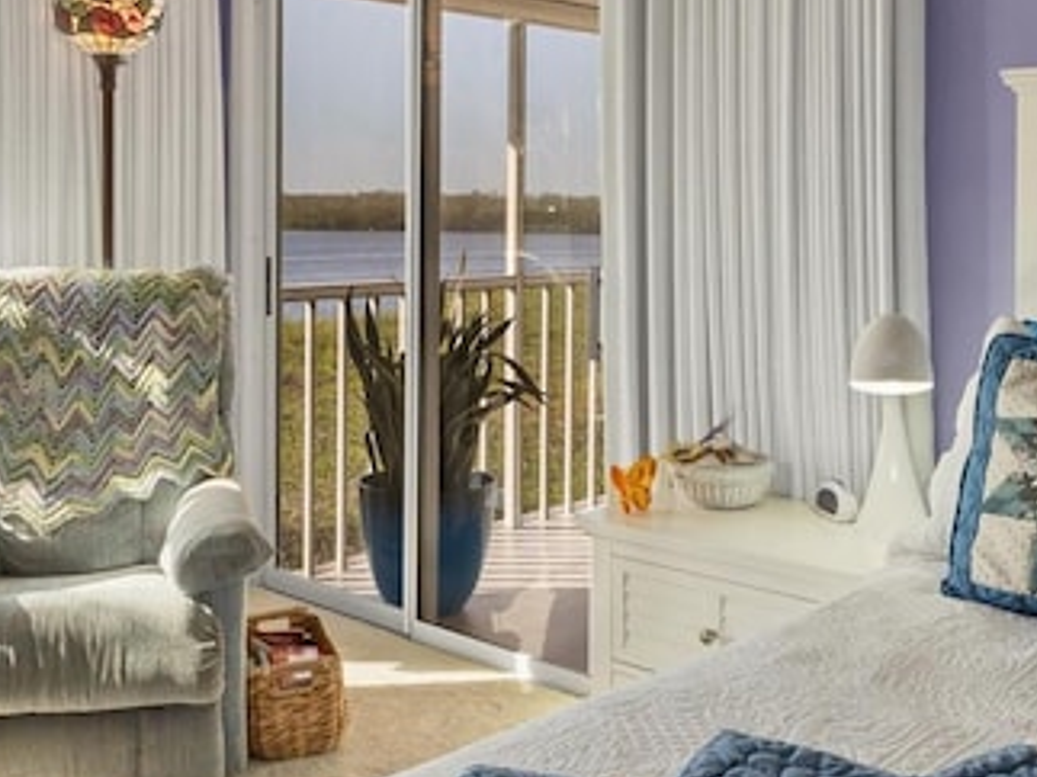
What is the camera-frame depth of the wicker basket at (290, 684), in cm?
303.1
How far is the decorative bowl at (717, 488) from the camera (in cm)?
284.4
